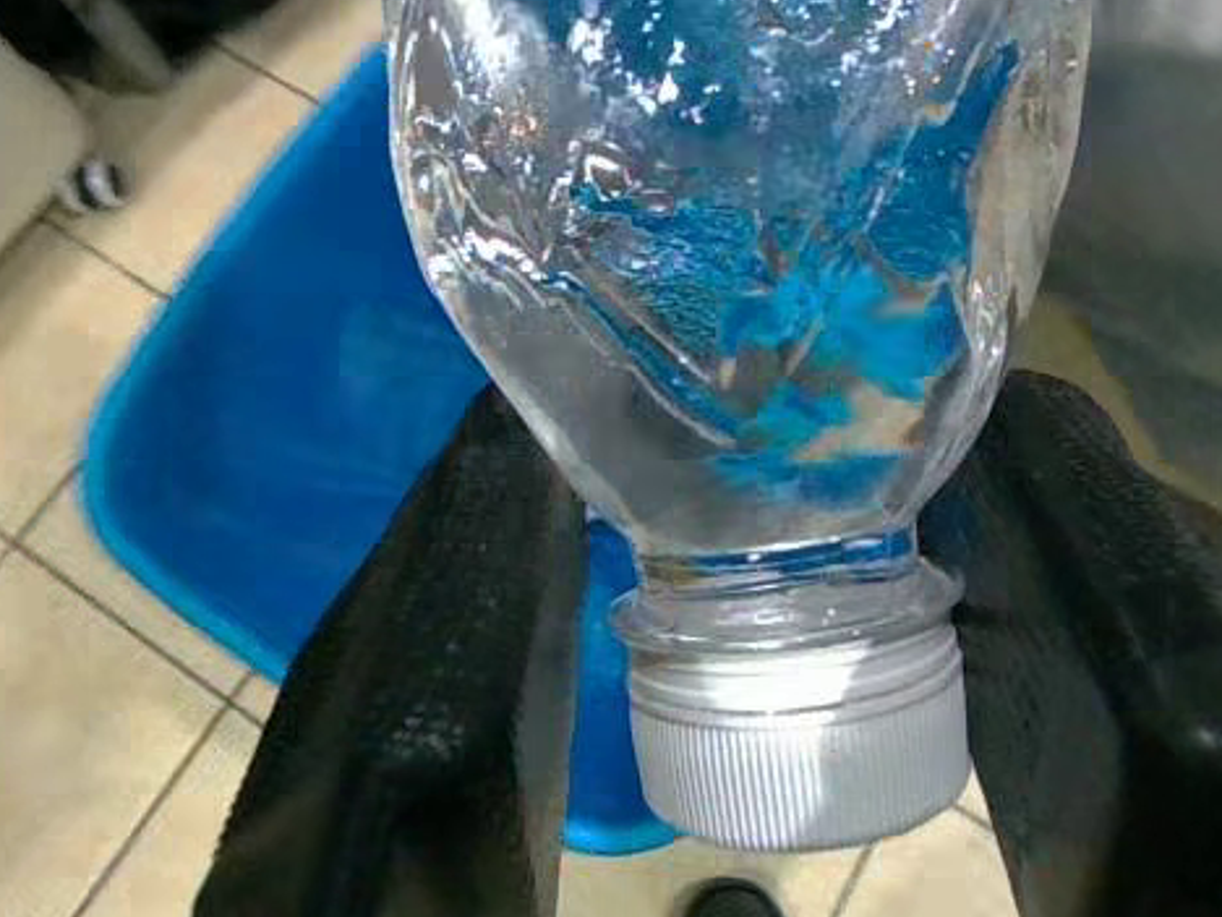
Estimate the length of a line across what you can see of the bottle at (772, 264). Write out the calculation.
Physical span ≈ 4.7 cm
Edges: (431, 289), (1048, 245)
Span in the image = √((1048 - 431)² + (289 - 245)²) = 619 px
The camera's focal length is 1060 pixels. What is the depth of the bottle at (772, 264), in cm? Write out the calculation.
Distance from the camera = focal length × physical span / span in the image = 1060 × 4.7 / 619 = 8.0 cm
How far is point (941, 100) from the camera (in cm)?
7.4
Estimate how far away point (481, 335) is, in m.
0.078
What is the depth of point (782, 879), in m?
0.646
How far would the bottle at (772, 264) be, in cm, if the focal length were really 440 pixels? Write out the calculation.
Distance from the camera = focal length × physical span / span in the image = 440 × 4.7 / 619 = 3.3 cm
